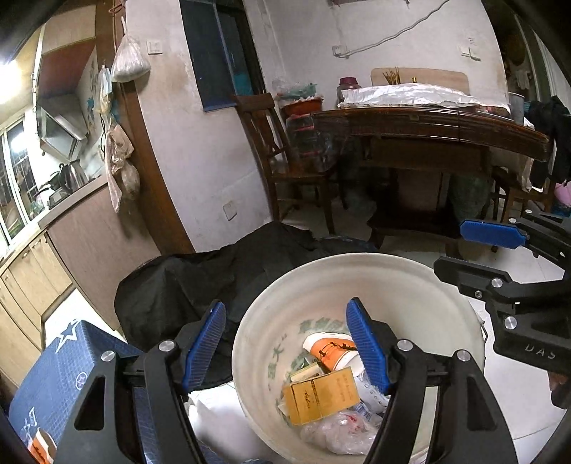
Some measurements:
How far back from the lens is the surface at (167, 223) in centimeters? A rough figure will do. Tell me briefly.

It's about 89 cm away.

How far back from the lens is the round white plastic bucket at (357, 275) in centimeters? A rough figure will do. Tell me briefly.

It's about 27 cm away.

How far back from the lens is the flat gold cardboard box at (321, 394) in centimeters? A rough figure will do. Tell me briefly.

It's about 21 cm away.

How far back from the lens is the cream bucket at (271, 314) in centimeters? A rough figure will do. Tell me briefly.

It's about 25 cm away.

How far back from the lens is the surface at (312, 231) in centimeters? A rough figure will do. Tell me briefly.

It's about 142 cm away.

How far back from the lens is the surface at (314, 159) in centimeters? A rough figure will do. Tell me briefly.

It's about 148 cm away.

